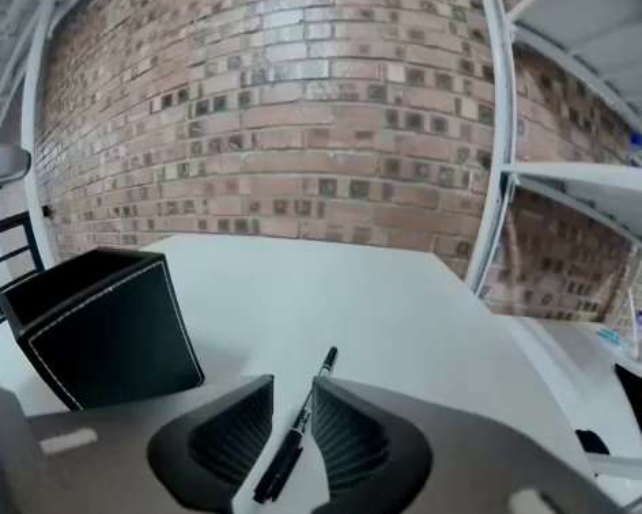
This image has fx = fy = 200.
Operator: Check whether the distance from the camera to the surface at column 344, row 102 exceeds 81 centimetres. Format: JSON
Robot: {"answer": false}
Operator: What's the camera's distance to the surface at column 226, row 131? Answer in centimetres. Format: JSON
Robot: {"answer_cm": 48.9}
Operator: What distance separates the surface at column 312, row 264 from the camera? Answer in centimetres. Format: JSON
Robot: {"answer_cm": 41.4}
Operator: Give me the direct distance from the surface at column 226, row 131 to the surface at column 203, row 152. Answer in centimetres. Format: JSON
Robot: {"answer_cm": 9.7}
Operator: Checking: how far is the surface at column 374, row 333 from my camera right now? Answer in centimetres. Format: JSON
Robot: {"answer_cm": 23.8}
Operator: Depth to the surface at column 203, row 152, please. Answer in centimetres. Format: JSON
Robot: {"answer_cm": 51.3}
